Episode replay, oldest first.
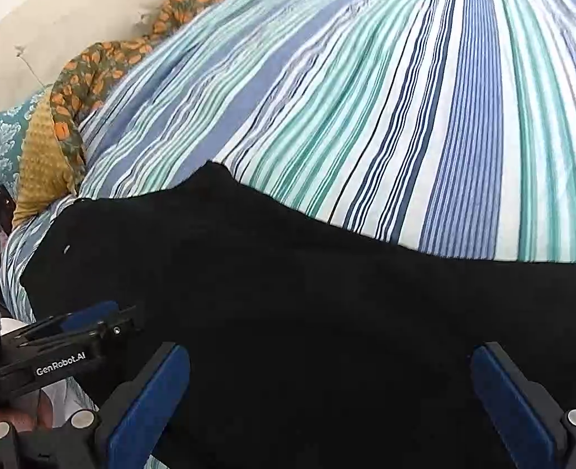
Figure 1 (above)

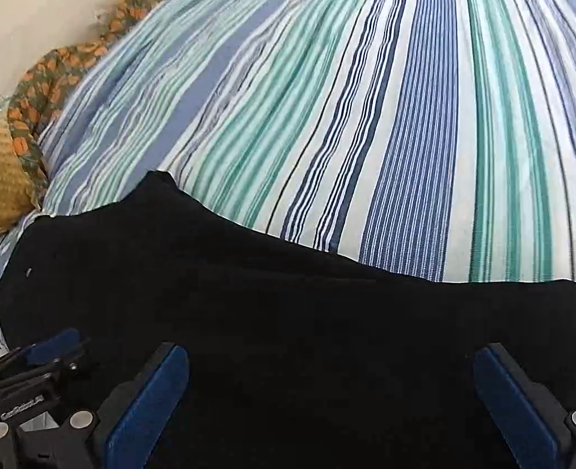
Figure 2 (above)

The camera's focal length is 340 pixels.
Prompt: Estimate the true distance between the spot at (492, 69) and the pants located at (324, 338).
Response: approximately 27.2 centimetres

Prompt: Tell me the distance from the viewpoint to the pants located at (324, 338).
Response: approximately 16.4 centimetres

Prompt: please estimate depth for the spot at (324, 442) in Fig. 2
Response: approximately 13.1 centimetres

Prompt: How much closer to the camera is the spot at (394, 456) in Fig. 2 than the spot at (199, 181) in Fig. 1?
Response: 21.8 centimetres

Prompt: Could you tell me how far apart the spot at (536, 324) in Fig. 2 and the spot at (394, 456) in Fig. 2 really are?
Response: approximately 8.7 centimetres

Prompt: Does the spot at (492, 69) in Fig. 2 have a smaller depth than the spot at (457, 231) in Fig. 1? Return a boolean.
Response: false

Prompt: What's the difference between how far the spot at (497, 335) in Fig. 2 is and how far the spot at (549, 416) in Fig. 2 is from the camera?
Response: approximately 7.2 centimetres

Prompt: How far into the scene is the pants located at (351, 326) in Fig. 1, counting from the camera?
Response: approximately 16.4 centimetres

